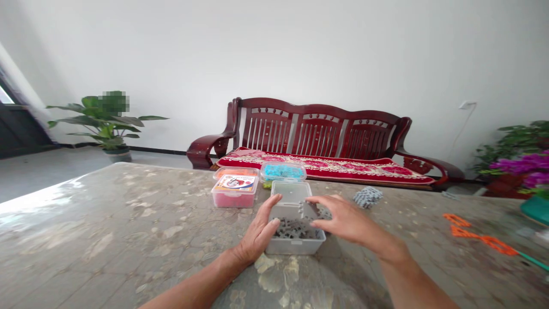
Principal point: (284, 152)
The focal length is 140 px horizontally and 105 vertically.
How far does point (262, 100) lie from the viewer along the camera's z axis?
1248 millimetres

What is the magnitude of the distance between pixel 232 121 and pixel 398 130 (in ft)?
5.255

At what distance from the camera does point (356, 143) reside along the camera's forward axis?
54.43 inches

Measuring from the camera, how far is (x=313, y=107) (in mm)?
1248

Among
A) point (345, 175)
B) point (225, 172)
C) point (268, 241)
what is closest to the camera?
point (268, 241)

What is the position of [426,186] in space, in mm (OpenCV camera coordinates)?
(1025, 327, 977)

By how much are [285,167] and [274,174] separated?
5.9cm

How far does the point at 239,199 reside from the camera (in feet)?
1.292

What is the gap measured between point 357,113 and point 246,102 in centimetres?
106.1

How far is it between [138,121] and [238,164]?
1.047 m

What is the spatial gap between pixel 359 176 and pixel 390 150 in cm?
77.4

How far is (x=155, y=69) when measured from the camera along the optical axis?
1.552m

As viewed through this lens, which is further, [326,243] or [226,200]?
[226,200]

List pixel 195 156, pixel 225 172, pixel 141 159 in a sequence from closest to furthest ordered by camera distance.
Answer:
1. pixel 225 172
2. pixel 195 156
3. pixel 141 159

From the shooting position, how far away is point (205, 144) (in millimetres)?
835

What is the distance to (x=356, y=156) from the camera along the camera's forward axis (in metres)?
1.418

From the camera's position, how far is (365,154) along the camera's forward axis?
141.2cm

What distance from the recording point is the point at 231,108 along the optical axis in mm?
1208

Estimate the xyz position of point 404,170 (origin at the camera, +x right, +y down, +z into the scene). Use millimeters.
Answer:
(1064, 217, 1207)

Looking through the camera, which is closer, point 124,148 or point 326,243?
point 326,243

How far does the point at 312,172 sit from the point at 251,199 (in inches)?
23.58

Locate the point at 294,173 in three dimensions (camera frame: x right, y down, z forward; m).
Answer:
(0.036, 0.100, 0.495)
